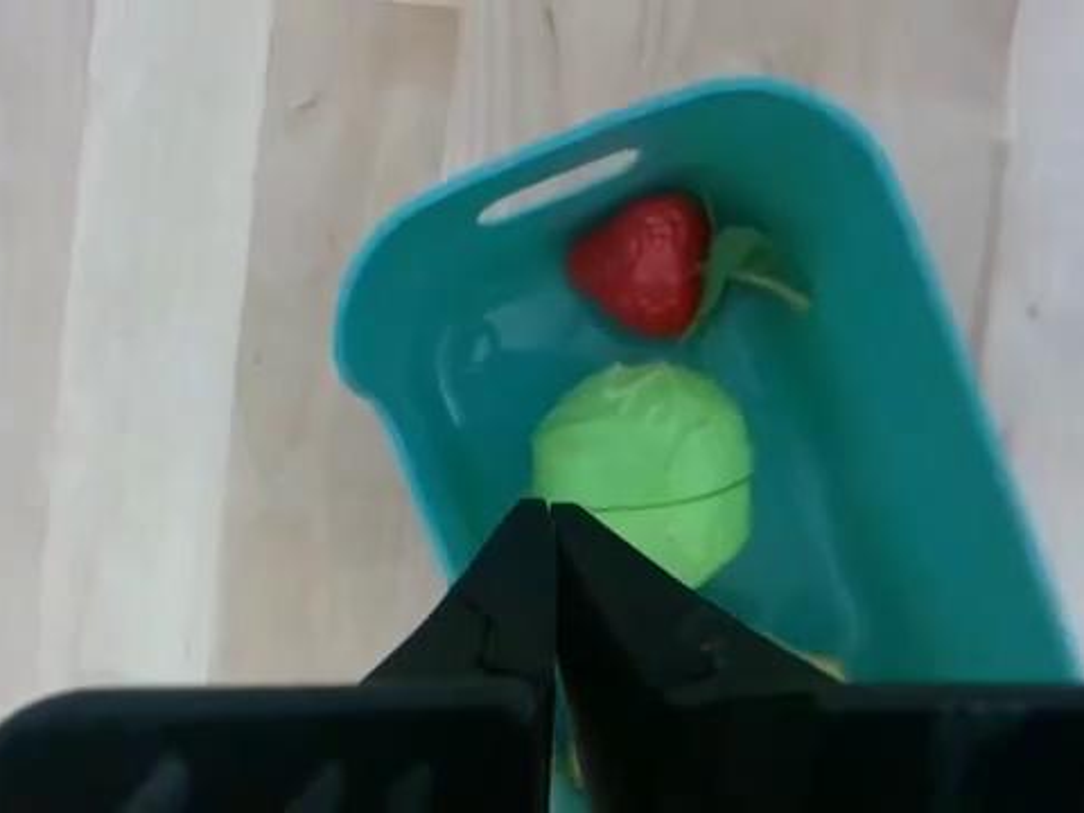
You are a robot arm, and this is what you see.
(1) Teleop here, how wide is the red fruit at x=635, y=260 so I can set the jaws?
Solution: About 1.2 in
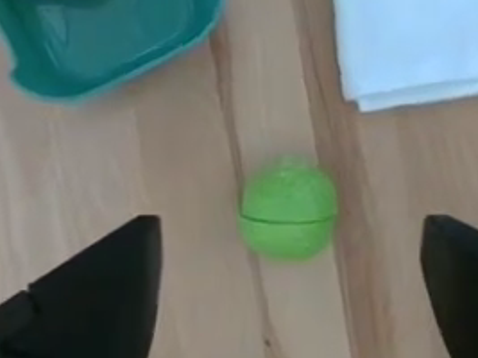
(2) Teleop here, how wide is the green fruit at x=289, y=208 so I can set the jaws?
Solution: About 1.8 in
